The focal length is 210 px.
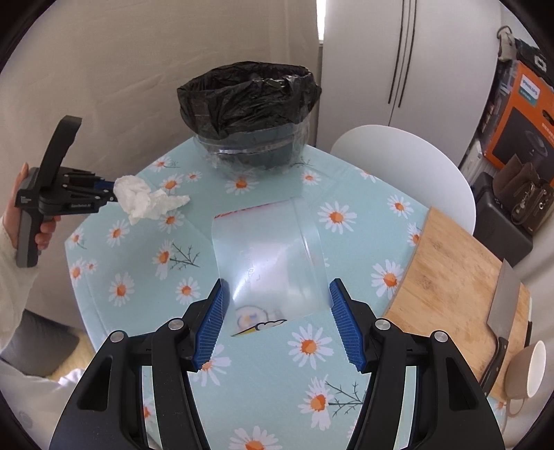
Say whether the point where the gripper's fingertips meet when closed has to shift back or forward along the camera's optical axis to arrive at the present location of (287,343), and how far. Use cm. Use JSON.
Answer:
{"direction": "forward", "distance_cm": 10.2}

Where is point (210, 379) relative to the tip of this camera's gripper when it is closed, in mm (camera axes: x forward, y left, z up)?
(76, 81, -145)

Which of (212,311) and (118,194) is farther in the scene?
(118,194)

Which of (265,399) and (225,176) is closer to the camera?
(265,399)

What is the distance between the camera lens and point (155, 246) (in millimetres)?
320

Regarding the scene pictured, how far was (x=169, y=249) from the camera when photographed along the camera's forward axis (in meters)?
0.315

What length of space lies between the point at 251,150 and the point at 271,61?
794 mm

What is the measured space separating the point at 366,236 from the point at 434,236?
12.6 centimetres

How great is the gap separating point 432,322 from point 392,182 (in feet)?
1.055

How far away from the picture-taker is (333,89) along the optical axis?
111.6cm

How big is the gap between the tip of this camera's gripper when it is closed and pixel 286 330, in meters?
0.142

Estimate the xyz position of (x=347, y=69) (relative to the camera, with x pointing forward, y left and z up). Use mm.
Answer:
(944, -425, 956)

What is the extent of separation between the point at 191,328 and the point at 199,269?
0.232m

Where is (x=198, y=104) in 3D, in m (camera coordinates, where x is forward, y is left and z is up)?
(0.261, 0.115, 0.186)

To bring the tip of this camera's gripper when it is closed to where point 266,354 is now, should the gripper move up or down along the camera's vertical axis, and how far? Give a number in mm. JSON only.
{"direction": "down", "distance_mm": 112}

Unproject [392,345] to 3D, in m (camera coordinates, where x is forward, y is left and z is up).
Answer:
(0.060, -0.042, -0.042)

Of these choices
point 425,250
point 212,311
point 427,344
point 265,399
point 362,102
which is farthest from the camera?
point 362,102

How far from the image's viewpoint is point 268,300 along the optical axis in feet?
0.363

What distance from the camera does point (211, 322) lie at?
88 mm

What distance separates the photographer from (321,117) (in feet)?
4.381

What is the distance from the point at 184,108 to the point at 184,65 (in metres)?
0.454

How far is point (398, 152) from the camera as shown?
40.4 centimetres

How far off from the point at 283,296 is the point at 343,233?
0.233 m

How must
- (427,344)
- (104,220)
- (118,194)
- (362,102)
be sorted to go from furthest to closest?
(362,102)
(104,220)
(118,194)
(427,344)

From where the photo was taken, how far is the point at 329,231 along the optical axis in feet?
1.058

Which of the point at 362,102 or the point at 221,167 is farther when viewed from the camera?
the point at 362,102

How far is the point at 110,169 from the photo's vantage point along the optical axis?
1.725ft
